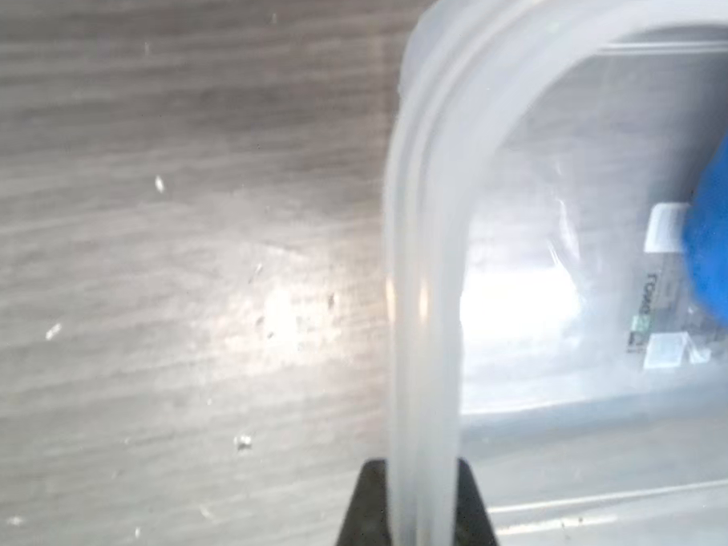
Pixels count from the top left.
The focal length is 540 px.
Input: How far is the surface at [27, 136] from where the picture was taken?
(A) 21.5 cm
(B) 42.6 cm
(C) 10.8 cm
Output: C
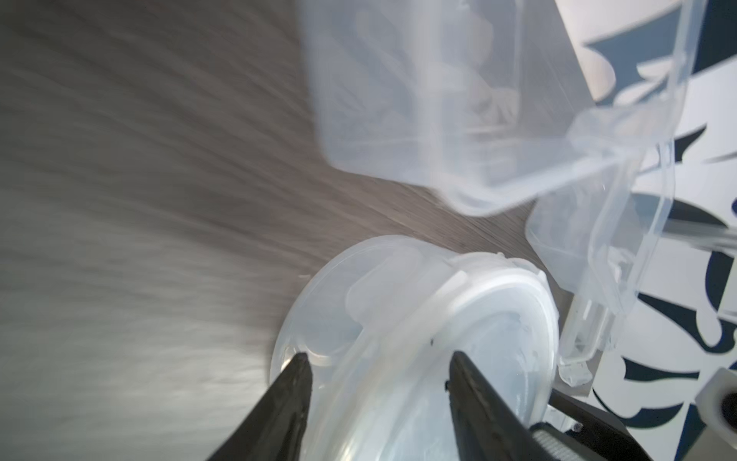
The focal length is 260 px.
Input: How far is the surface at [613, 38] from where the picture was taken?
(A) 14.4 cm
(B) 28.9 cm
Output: B
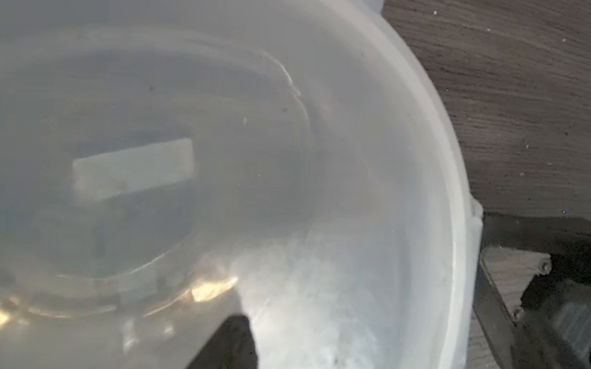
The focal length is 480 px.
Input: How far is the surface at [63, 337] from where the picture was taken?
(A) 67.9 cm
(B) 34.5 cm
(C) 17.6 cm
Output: C
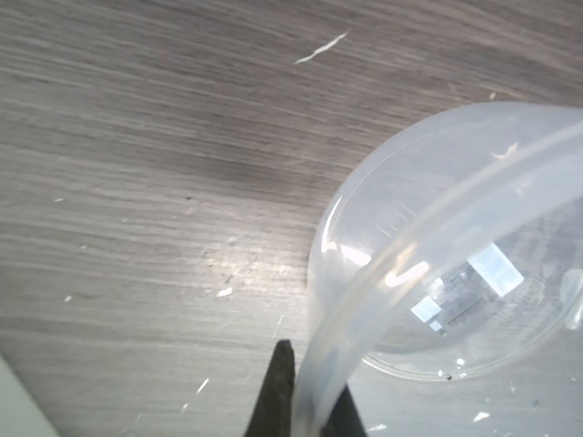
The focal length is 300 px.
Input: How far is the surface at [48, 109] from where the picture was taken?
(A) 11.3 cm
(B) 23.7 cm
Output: A
